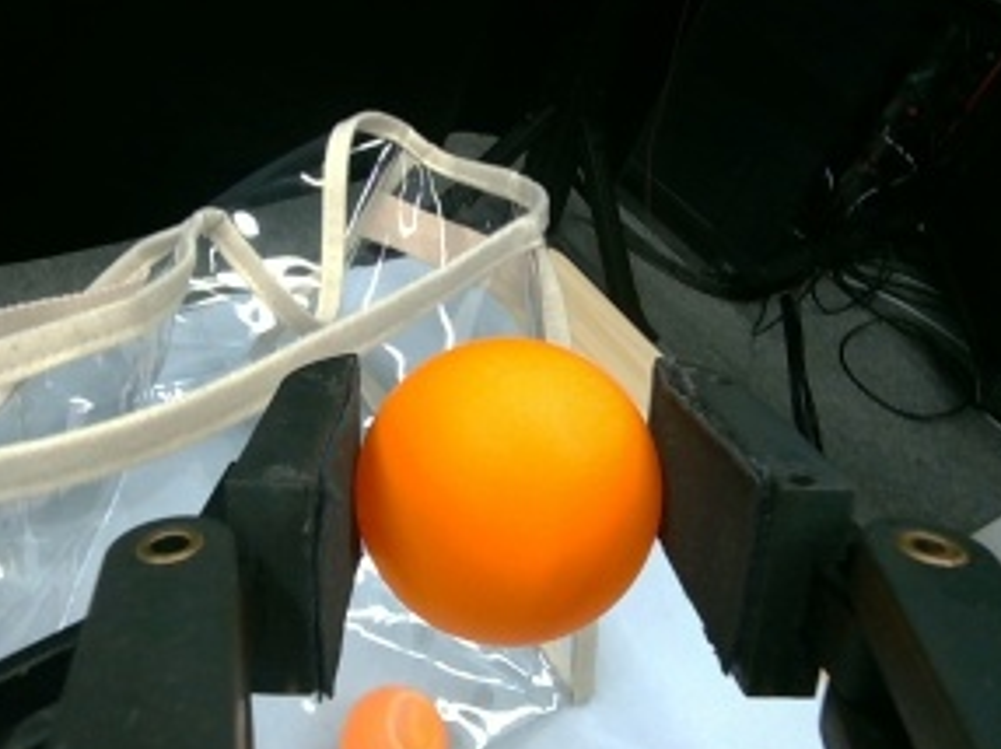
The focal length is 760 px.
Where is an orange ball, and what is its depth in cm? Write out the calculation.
Pixel: (397, 736)
Endpoints: (341, 740), (446, 740)
Apparent size = 446 - 341 = 105 px
Real size ≈ 3.8 cm
Depth = focal length × real size / apparent size = 760 × 3.8 / 105 = 27.5 cm
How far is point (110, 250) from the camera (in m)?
1.314
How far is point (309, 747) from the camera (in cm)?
29.6
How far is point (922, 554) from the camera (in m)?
0.065
